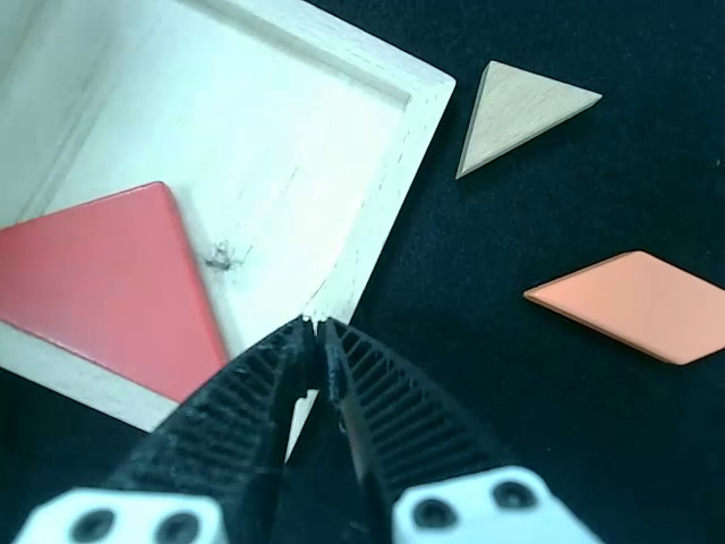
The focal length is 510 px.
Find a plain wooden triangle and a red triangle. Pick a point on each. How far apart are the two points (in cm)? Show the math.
Plain wooden triangle: at (517, 107), depth ≈ 15.1 cm
Red triangle: at (102, 289), depth ≈ 14.4 cm
Offset across the image ≈ 12.9 cm
Depth offset = 15.1 − 14.4 = 0.7 cm
Total distance = √(offset across the image² + depth offset²) = √(12.9² + 0.7²) = 12.9 cm
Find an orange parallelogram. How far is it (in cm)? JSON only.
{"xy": [639, 304], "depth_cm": 14.9}
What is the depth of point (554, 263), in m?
0.156
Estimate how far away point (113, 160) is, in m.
0.149
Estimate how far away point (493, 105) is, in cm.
15.1
